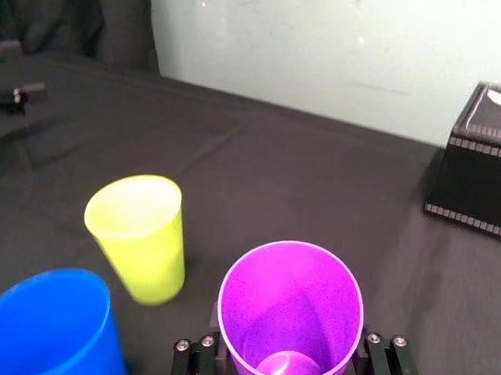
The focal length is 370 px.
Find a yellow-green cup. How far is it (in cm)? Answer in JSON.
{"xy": [132, 216], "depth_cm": 27.8}
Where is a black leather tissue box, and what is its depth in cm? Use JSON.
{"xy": [495, 182], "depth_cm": 30.2}
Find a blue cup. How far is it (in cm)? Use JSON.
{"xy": [43, 347], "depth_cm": 21.5}
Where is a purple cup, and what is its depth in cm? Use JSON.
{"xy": [290, 306], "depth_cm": 18.5}
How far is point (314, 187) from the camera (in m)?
0.398
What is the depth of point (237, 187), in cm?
39.8
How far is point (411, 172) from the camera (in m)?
0.419
